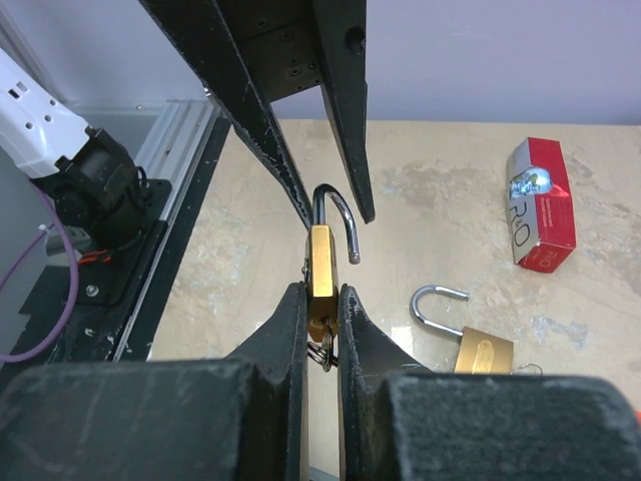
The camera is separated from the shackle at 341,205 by 0.176 meters.
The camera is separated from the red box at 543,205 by 0.457 meters.
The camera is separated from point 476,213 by 0.510 meters.
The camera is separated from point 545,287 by 0.443 meters.
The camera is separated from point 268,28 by 0.150 meters.
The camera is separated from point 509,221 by 0.498 meters.
